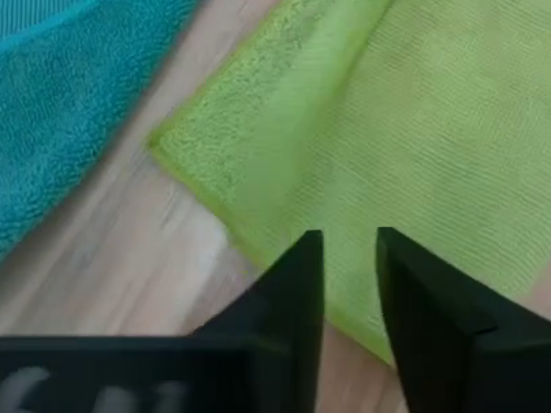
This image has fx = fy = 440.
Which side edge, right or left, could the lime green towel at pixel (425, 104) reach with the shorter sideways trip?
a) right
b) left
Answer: a
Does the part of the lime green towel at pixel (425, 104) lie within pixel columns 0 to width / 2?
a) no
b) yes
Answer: a
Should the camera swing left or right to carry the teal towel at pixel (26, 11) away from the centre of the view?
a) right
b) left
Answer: a
